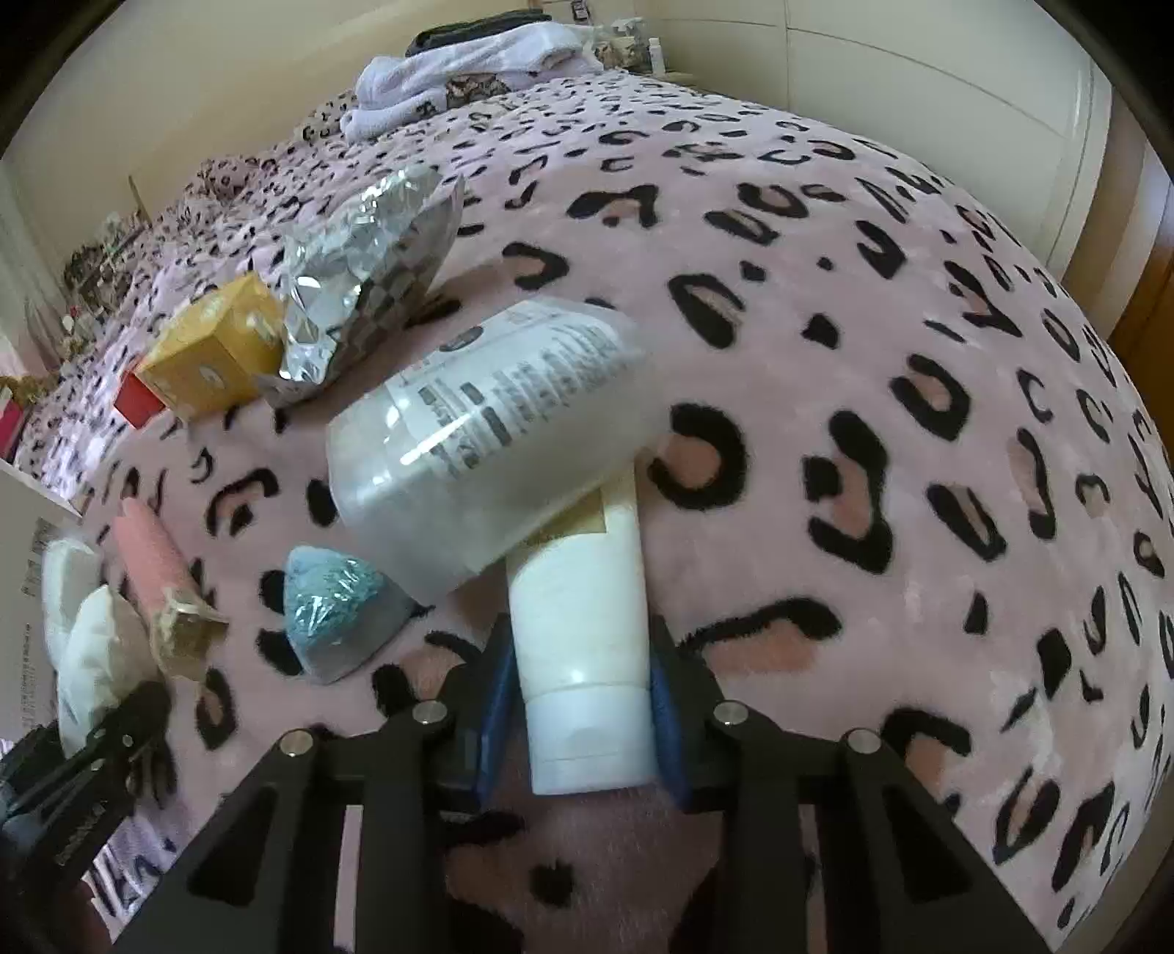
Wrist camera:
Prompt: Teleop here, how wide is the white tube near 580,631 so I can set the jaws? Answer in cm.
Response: Edge to edge, the white tube near 580,631 spans 3.1 centimeters.

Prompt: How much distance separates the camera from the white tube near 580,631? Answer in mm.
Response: The distance between the lens and the white tube near 580,631 is 95 millimeters.

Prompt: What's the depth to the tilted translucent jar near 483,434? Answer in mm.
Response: The distance between the lens and the tilted translucent jar near 483,434 is 89 millimeters.

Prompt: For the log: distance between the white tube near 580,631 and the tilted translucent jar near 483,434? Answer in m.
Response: From the white tube near 580,631 to the tilted translucent jar near 483,434 it is 0.046 meters.

